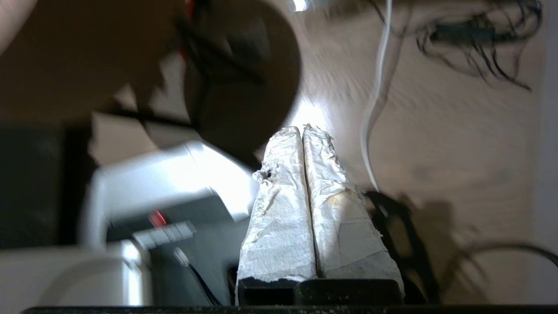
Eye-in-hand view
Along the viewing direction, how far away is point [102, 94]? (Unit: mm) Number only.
361
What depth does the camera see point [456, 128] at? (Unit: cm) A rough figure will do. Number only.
70
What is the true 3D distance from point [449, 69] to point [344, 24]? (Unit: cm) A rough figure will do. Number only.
27
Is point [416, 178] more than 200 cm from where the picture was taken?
Nope.
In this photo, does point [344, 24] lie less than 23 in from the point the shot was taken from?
Nope.
